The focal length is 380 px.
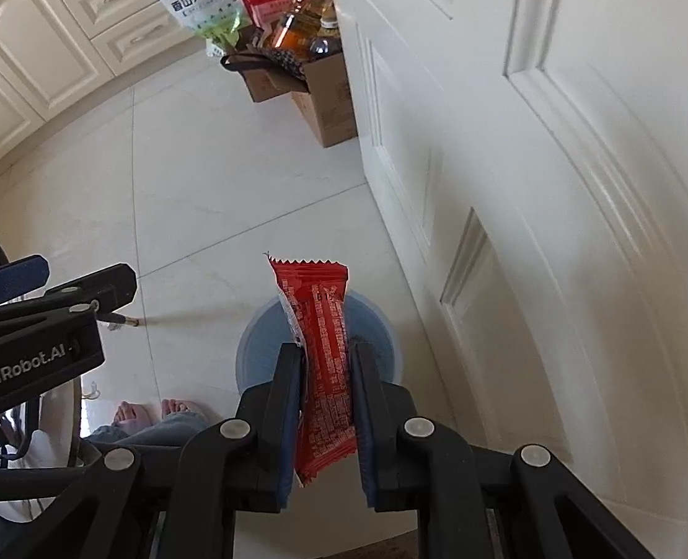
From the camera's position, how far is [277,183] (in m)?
1.00

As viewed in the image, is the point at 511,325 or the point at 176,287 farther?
the point at 176,287

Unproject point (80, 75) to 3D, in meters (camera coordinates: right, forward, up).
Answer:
(-1.074, 1.125, 0.821)

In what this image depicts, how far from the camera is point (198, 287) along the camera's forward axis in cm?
92.6

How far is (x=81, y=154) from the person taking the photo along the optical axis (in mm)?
1203

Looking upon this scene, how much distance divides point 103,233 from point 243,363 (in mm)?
821

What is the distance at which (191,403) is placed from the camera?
0.82m

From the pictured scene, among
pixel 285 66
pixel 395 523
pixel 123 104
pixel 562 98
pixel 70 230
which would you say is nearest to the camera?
pixel 562 98

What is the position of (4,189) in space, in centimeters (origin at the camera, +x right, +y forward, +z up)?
(-160.0, 124.1, 39.6)

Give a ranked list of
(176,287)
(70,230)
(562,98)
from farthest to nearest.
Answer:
1. (70,230)
2. (176,287)
3. (562,98)

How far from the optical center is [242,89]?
3.825 feet

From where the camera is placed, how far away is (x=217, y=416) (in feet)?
2.64

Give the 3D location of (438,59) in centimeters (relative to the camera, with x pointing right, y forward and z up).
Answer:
(7.5, 25.2, 16.7)

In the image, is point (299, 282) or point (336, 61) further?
point (336, 61)

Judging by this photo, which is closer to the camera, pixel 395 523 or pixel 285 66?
pixel 395 523

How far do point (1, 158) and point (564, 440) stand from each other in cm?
219.0

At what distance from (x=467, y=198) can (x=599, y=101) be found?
0.20 meters

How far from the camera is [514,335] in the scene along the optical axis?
31.3 cm

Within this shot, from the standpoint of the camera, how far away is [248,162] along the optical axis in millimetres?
1045

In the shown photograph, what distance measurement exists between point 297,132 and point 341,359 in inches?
41.44

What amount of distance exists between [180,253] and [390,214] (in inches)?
22.64

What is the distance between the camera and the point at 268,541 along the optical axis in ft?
2.32

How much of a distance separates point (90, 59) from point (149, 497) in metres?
1.67
